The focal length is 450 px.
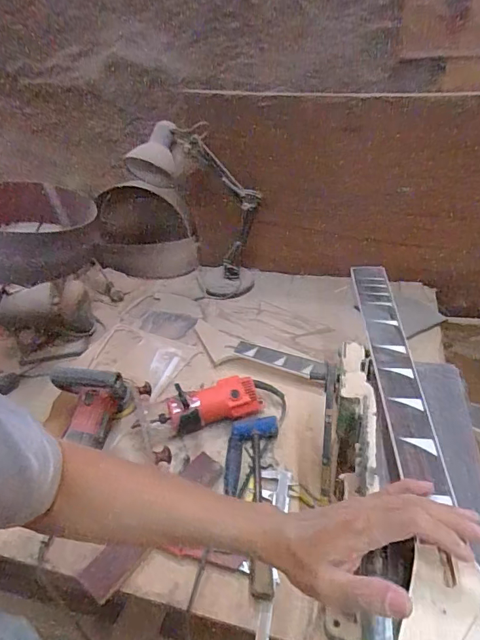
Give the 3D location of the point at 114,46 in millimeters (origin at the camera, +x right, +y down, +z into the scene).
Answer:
(-289, -627, 1015)

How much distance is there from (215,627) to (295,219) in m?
0.990

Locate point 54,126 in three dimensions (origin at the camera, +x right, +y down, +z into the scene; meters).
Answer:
(-0.528, -0.551, 1.255)

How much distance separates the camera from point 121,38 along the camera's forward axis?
1002 millimetres

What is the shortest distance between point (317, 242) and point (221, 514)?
2.995 feet

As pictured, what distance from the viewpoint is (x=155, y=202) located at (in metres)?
1.233

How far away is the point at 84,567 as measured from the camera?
2.197 feet

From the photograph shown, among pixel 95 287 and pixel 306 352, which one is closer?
pixel 306 352

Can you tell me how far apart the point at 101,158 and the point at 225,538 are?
1154 millimetres

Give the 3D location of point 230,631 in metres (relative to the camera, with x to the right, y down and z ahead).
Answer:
(-0.023, 0.709, 1.026)

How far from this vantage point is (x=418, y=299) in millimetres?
1150

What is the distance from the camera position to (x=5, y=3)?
1.068 m

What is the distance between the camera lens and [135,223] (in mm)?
1311

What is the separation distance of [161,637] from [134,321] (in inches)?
29.11

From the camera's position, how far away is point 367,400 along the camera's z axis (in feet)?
1.817

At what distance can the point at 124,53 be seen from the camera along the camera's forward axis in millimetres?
1013

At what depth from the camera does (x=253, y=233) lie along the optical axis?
1216 millimetres

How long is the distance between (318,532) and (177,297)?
0.892 m

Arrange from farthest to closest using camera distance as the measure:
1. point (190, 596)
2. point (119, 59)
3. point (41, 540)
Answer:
point (119, 59) → point (41, 540) → point (190, 596)

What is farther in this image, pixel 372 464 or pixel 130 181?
pixel 130 181

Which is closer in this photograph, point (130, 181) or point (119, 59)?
point (119, 59)

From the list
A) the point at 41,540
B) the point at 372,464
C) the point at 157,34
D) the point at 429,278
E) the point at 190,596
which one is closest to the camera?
the point at 372,464

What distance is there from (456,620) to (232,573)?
37.4 centimetres
